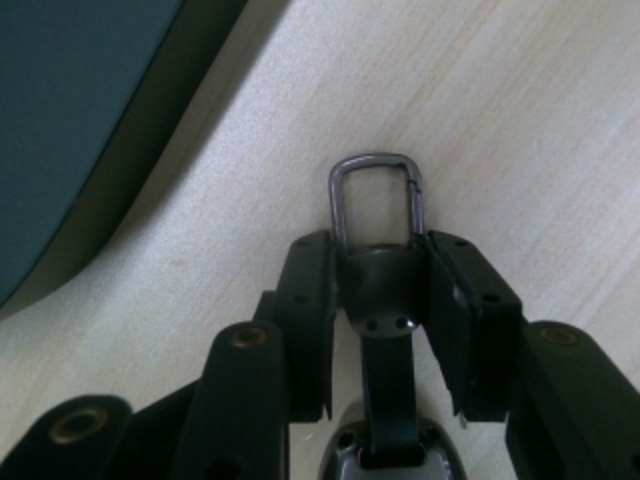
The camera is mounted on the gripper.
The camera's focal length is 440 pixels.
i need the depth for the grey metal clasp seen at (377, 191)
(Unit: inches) It's 4.1in away.
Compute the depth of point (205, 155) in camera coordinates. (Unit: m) I'd estimate 0.104m.
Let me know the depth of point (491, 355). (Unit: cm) The camera is 6.9cm from point (491, 355).
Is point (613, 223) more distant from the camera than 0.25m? no
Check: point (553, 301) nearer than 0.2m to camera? yes
